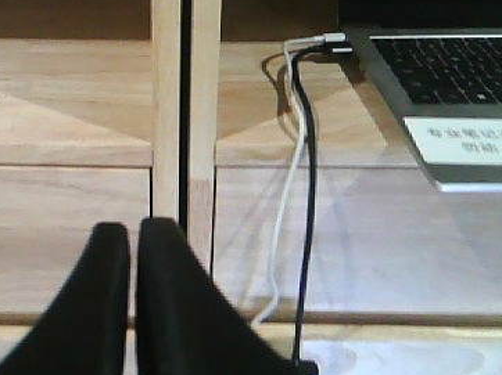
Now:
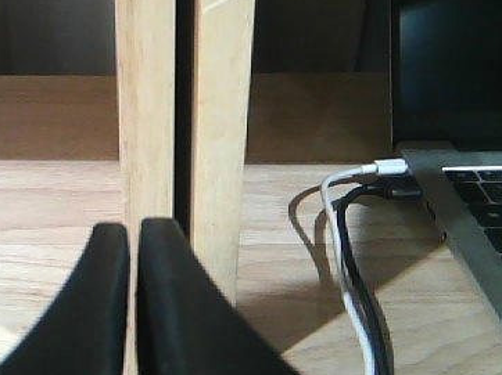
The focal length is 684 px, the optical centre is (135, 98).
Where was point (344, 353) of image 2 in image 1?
[289, 128]
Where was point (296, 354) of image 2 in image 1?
[258, 129]
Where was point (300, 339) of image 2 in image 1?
[262, 121]
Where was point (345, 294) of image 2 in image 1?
[292, 97]
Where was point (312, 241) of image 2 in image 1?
[275, 79]
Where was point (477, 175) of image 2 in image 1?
[393, 40]
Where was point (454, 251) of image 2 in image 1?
[367, 79]
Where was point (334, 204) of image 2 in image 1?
[291, 53]
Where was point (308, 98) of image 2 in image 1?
[283, 7]
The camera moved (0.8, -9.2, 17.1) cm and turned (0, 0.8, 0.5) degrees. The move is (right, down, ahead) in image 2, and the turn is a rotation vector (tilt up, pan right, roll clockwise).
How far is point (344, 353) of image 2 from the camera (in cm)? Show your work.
In image 1: (289, 128)
Lens distortion: small
Corrected for the turn = (289, 128) rotated by (0, -0.8, -0.5) degrees = (279, 127)
Parallax in y = 127 - 353 = -226 px
Pixels from centre = 127 - 98 = 29 px
Depth = (focal length · move down - pixels from centre · move ahead) / parallax = (684 · (-9.2) - 29 · 17.1) / (-226) = (-6292.8 - 495.9) / (-226) = -6788.7 / (-226) = 30.0 cm
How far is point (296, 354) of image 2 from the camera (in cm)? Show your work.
In image 1: (258, 129)
Lens distortion: small
Corrected for the turn = (258, 129) rotated by (0, -0.8, -0.5) degrees = (248, 128)
Parallax in y = 128 - 354 = -226 px
Pixels from centre = 128 - 98 = 30 px
Depth = (focal length · move down - pixels from centre · move ahead) / parallax = (684 · (-9.2) - 30 · 17.1) / (-226) = (-6292.8 - 513) / (-226) = -6805.8 / (-226) = 30.1 cm
